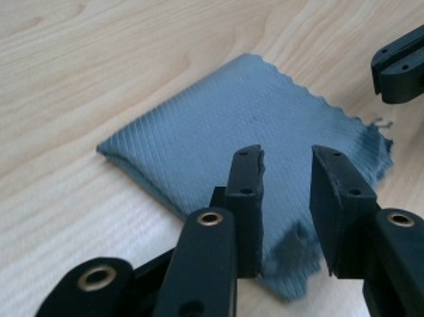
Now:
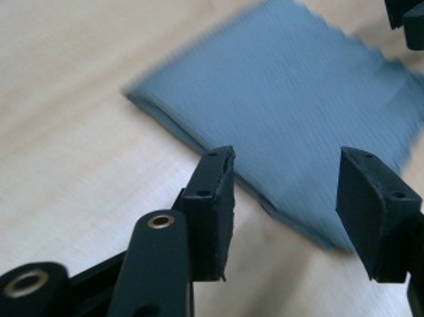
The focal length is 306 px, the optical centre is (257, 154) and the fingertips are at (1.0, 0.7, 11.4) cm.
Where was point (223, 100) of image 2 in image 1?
[193, 155]
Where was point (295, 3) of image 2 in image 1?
[265, 64]
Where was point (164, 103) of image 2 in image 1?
[137, 159]
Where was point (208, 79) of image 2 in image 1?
[179, 134]
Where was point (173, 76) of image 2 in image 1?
[145, 131]
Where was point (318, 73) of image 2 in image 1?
[283, 131]
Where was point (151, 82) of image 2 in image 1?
[124, 137]
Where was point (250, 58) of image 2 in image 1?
[220, 114]
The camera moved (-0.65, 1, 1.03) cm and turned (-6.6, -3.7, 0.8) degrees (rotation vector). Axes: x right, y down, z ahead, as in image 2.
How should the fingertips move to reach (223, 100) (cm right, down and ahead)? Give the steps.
In image 1: (193, 155)
Lens distortion: small
With the camera's turn undone = (193, 155) rotated by (6.6, 3.7, -0.8) degrees = (213, 121)
Shift in y = 121 - 100 = 21 px
Pixels from centre = 121 - 154 = -33 px
Depth = (focal length * move down - pixels from centre * move ahead) / shift = (306 * 1 - (-33) * 1.03) / 21 = (306 - (-33.99)) / 21 = 339.99 / 21 = 16.2 cm
Right of the camera = (x - centre x) * depth / focal length = (223 - 257) * 16.2 / 306 = -1.8 cm
Down from the camera = (y - centre y) * depth / focal length = (100 - 154) * 16.2 / 306 = -2.9 cm
From the fingertips = (right, down, depth) - fingertips = (-1.8, -2.9, 16.2) - (1.0, 0.7, 11.4) = (-2.8, -3.6, 4.8) cm
Would the fingertips close on that exact spot? no
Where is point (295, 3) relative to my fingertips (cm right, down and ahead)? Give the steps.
In image 1: (265, 64)
Lens distortion: small
With the camera's turn undone = (265, 64) rotated by (6.6, 3.7, -0.8) degrees = (284, 23)
Shift in y = 23 - 3 = 20 px
Pixels from centre = 23 - 154 = -131 px
Depth = (focal length * move down - pixels from centre * move ahead) / shift = (306 * 1 - (-131) * 1.03) / 20 = (306 - (-134.93)) / 20 = 440.93 / 20 = 22.0 cm
Right of the camera = (x - centre x) * depth / focal length = (295 - 257) * 22.0 / 306 = 2.7 cm
Down from the camera = (y - centre y) * depth / focal length = (3 - 154) * 22.0 / 306 = -10.9 cm
From the fingertips = (right, down, depth) - fingertips = (2.7, -10.9, 22.0) - (1.0, 0.7, 11.4) = (1.7, -11.6, 10.6) cm
Would the fingertips close on that exact spot? no
